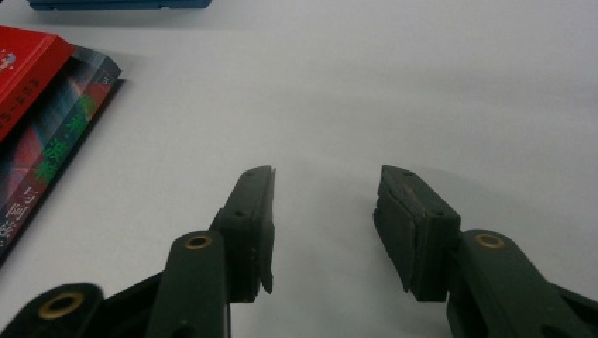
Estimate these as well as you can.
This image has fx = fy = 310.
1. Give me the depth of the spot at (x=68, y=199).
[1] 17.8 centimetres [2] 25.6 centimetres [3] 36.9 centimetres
1
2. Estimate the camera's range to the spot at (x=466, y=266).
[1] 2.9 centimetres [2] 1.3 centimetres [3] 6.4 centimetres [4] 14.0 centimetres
3
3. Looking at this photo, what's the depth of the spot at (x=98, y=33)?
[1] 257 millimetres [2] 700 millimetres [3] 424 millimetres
1
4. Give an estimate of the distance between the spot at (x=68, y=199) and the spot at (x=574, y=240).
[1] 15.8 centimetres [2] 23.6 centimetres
2
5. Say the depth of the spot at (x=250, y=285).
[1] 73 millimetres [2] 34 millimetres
1
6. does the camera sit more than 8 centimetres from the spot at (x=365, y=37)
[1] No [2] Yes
2
